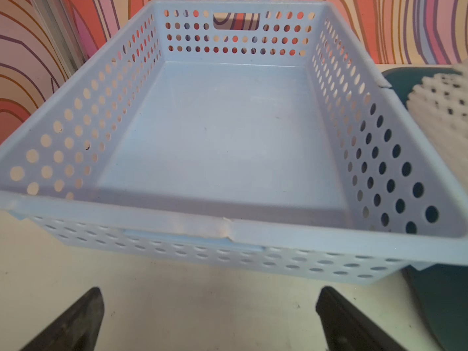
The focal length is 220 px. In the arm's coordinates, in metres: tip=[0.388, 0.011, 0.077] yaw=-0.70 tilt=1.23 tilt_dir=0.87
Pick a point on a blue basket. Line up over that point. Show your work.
Blue basket: pixel (269, 235)
Where the gripper would land: (211, 332)
Error right in the image ~ 0.025 m
Error up in the image ~ 0.020 m
Image right, in the arm's axes = (cos(yaw), sin(yaw)) = (cos(-0.70), sin(-0.70)) = (0.765, -0.644)
Image up, in the arm's axes = (-sin(yaw), cos(yaw)) = (0.644, 0.765)
Move = error right * image right + error up * image up = 0.025 * (0.765, -0.644) + 0.020 * (0.644, 0.765) = (0.032, -0.001) m
New position = tip + move = (0.388, 0.011) + (0.032, -0.001) = (0.420, 0.010) m
Distance to move = sqrt(0.032**2 + (-0.001)**2) = 0.032 m
Lined up to begin with (within 0.02 m)? 0.032 >= 0.02, so no
